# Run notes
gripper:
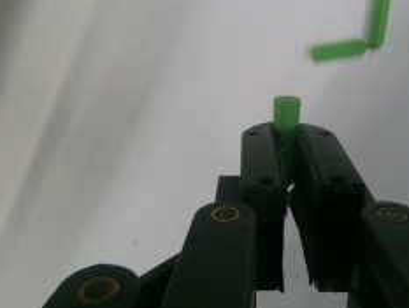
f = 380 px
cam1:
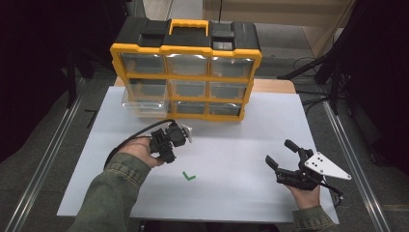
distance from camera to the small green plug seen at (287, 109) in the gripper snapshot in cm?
~11.1 cm.

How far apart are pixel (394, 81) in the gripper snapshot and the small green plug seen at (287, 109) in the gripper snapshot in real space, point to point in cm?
~9.6 cm.

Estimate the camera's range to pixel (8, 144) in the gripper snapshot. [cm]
~21.6 cm.

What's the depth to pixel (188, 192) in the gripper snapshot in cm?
~20.7 cm.

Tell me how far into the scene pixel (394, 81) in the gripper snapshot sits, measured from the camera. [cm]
~17.6 cm.

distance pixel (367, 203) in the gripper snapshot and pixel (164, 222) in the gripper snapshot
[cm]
~15.0 cm.

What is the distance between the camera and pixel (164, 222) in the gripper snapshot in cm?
~21.5 cm.

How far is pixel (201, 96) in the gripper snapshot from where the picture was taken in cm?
~19.2 cm.

